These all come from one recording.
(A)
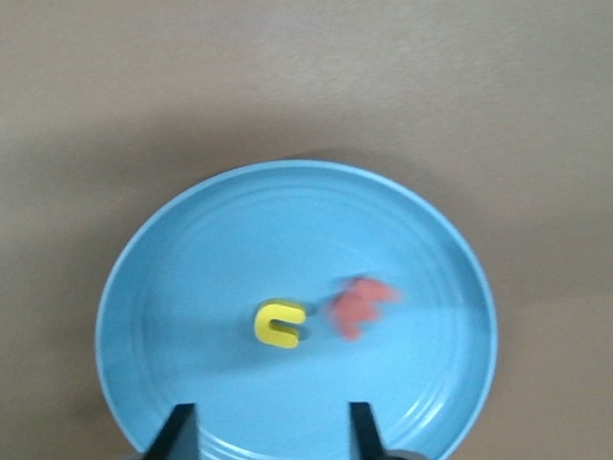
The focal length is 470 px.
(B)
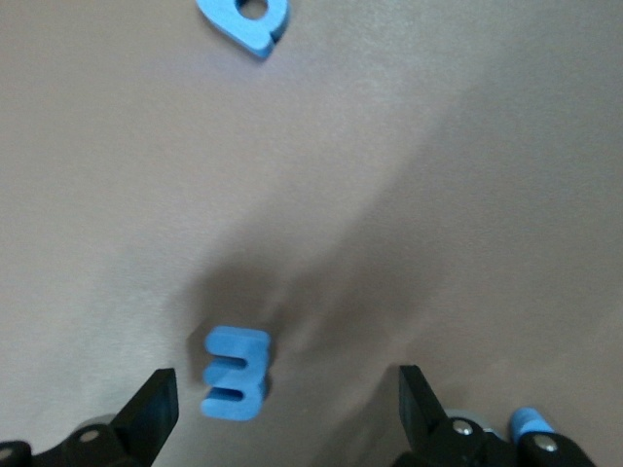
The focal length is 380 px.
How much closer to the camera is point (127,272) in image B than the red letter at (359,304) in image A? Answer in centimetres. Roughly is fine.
9 centimeters
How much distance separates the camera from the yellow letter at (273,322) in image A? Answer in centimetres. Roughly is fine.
24 centimeters
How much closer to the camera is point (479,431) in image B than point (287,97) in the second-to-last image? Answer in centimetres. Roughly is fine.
12 centimeters
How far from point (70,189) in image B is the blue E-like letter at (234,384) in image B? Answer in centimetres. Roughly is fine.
10 centimeters
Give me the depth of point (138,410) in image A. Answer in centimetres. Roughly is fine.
24 centimeters
